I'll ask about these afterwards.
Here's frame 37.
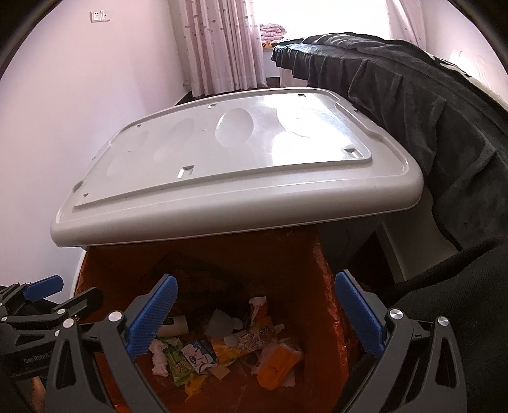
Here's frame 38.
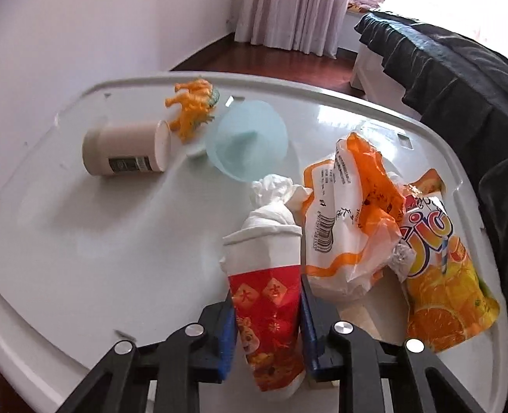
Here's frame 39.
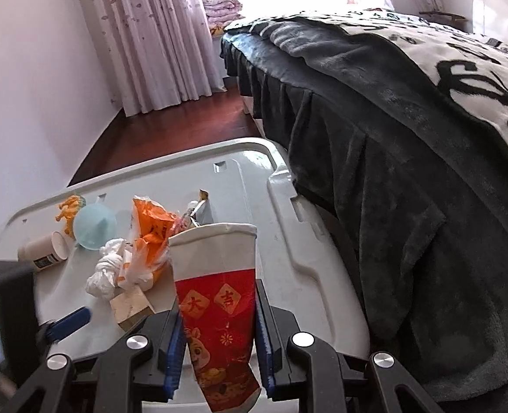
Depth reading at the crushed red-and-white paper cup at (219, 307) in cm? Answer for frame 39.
9.2cm
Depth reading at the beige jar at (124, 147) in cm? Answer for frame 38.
17.9cm
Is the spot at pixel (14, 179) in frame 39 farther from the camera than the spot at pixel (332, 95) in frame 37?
yes
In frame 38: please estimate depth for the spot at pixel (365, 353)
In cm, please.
5.8cm
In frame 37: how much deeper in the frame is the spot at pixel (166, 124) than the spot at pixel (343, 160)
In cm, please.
17.8cm
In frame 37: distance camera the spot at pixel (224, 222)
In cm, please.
18.6cm
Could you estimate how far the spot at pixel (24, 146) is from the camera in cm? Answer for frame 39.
79.2cm
